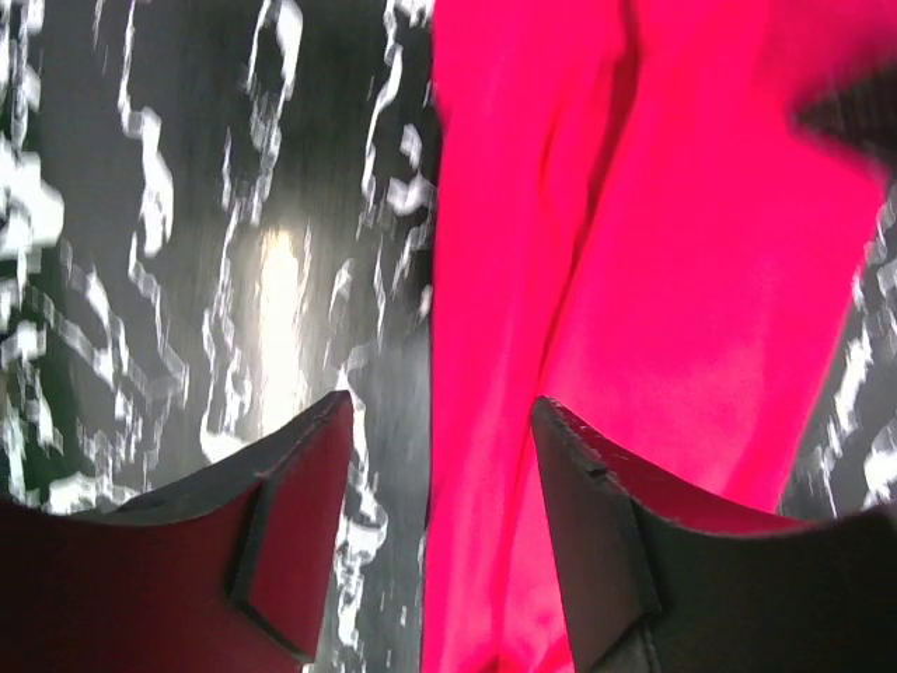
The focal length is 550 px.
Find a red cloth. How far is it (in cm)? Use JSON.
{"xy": [649, 248], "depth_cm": 23.9}
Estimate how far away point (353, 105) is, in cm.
22.8
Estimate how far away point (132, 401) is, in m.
0.254
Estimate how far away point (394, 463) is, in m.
0.272
